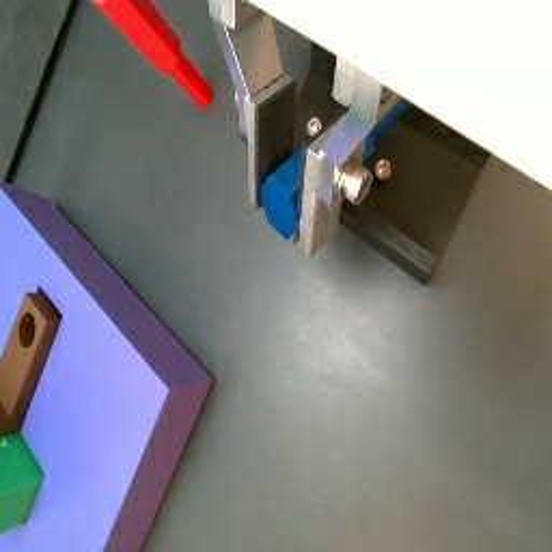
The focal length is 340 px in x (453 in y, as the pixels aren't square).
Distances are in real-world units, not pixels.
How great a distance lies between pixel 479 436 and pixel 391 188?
116 mm

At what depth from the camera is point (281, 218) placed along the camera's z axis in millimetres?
152

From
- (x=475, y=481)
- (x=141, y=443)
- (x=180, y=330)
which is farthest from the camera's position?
(x=180, y=330)

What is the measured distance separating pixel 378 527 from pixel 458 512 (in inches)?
1.74

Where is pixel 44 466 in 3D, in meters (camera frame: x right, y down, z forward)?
(-0.157, 0.099, 0.233)

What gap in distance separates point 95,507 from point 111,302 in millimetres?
100

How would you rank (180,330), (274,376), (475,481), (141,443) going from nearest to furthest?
(475,481) → (141,443) → (274,376) → (180,330)

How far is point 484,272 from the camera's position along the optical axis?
0.618 feet

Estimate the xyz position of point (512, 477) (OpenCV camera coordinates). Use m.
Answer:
(0.127, 0.078, 0.176)

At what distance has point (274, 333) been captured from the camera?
233 millimetres

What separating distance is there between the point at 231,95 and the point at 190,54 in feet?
0.18

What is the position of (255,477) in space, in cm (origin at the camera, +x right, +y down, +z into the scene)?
(-1.0, 10.2, 23.0)

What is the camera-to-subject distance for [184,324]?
262 millimetres

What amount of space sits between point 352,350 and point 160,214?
6.88 inches

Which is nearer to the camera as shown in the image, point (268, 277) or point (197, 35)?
point (268, 277)

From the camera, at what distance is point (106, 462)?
212mm

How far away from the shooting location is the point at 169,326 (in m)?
0.27

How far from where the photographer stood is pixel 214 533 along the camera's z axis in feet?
0.78

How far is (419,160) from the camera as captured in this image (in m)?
0.20

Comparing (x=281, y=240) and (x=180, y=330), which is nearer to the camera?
(x=281, y=240)

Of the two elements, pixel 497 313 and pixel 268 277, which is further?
pixel 268 277

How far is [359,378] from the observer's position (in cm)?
20.9

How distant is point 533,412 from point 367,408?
0.08 m
